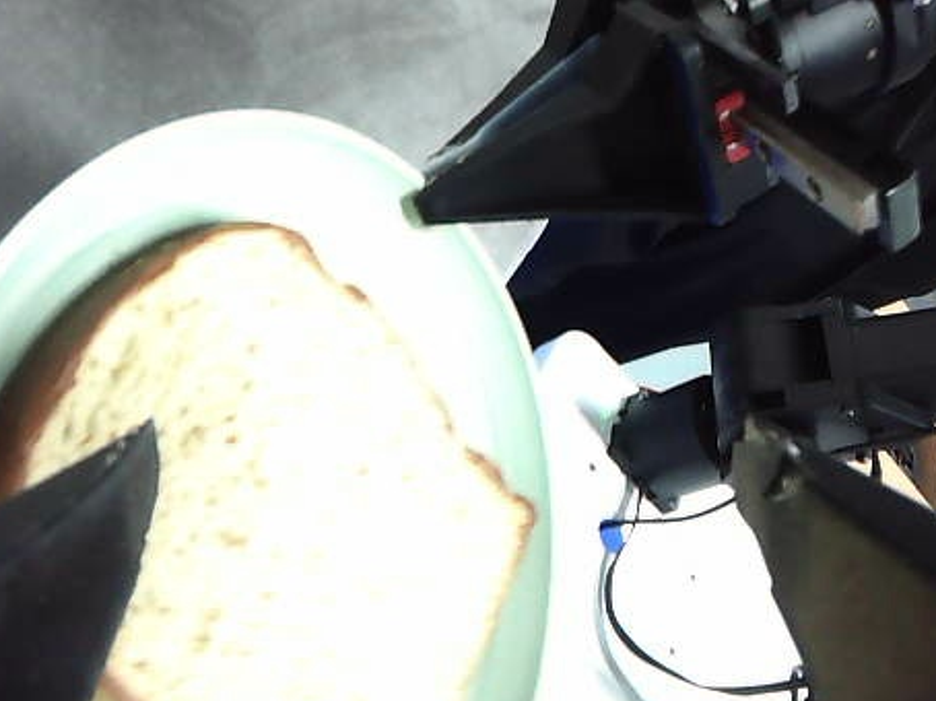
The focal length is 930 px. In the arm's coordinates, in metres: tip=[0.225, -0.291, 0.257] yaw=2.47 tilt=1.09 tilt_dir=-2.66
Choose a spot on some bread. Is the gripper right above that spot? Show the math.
Bread: pixel (293, 489)
Spot straight below the gripper: (183, 584)
Error right in the image ~ 0.021 m
Error up in the image ~ 0.023 m
Image right, in the arm's axes = (cos(yaw), sin(yaw)) = (cos(2.47), sin(2.47)) = (-0.783, 0.622)
Image up, in the arm's axes = (-sin(yaw), cos(yaw)) = (-0.622, -0.783)
Move = error right * image right + error up * image up = 0.021 * (-0.783, 0.622) + 0.023 * (-0.622, -0.783) = (-0.031, -0.005) m
Target = tip + move = (0.225, -0.291) + (-0.031, -0.005) = (0.194, -0.296) m
Length of the move = sqrt((-0.031)**2 + (-0.005)**2) = 0.031 m
Lined up (within 0.02 m)? 0.031 >= 0.02, so no
